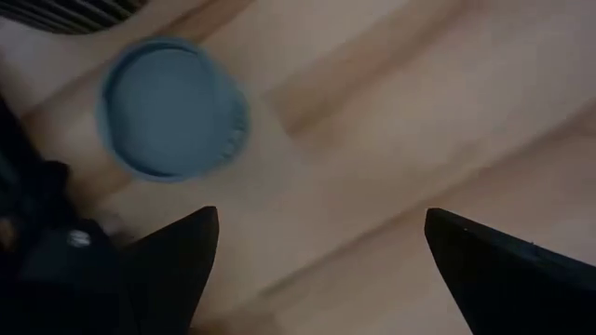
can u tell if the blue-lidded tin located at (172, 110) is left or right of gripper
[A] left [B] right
[A] left
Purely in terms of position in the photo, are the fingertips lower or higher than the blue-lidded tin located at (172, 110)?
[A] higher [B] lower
[B] lower
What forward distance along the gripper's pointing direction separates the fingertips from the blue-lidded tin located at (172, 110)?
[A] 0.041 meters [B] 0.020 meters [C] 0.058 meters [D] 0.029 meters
[A] 0.041 meters
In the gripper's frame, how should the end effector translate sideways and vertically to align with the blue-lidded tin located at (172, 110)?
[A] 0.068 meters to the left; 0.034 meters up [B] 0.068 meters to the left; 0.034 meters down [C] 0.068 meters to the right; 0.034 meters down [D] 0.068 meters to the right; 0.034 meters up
[A] 0.068 meters to the left; 0.034 meters up
